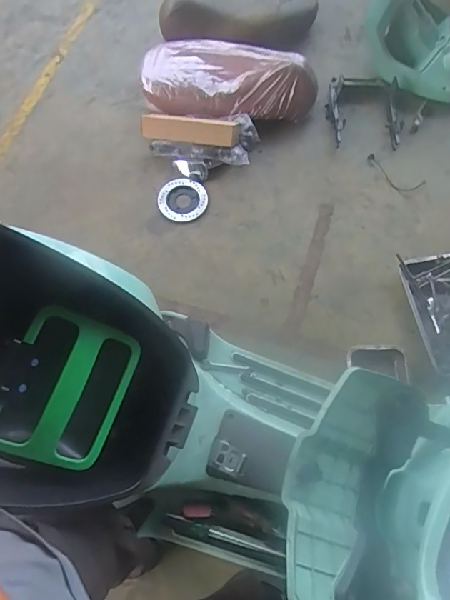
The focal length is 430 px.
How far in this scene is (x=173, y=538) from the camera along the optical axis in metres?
0.857

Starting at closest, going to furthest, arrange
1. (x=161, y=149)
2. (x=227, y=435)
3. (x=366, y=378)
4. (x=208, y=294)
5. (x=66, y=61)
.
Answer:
1. (x=366, y=378)
2. (x=227, y=435)
3. (x=208, y=294)
4. (x=161, y=149)
5. (x=66, y=61)

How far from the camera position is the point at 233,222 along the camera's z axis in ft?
4.858

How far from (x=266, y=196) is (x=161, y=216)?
37.3cm

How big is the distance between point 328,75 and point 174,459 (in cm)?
148.8

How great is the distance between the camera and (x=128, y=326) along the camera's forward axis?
0.564m

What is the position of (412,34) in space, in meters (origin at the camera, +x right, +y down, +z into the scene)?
(0.695, -0.983, 1.597)

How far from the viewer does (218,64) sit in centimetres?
154.9

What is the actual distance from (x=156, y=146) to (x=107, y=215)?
303 mm

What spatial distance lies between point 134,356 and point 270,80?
4.216 ft

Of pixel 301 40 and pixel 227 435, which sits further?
pixel 301 40

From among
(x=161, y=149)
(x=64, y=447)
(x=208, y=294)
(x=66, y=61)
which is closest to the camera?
(x=64, y=447)

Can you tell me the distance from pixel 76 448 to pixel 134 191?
1133 millimetres

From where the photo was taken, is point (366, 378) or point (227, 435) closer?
point (366, 378)

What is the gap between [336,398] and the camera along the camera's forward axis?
0.683 meters

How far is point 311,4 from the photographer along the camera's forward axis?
1.735 meters

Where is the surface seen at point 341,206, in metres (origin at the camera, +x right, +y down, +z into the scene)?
(0.406, -0.324, 1.499)

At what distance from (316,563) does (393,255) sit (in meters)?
1.057

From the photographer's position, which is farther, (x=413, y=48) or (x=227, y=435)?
(x=413, y=48)

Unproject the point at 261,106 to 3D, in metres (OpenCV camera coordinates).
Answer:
(0.131, -0.692, 1.538)

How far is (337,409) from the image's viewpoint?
681 mm

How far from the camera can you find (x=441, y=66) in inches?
63.17

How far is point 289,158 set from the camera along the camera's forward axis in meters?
1.536
